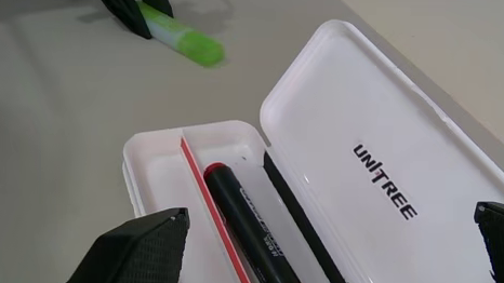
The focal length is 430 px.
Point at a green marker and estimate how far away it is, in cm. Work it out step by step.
Pixel: (195, 45)
Endpoints: (142, 15), (221, 60)
Size in the image = sqrt((221 - 142)^2 + (60 - 15)^2) = 91 px
Actual size ≈ 8.0 cm
Depth = focal length * actual size / size in the image = 430 * 8.0 / 91 = 37.8 cm
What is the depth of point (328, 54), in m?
0.26
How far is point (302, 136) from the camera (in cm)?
26.2
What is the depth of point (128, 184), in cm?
25.0
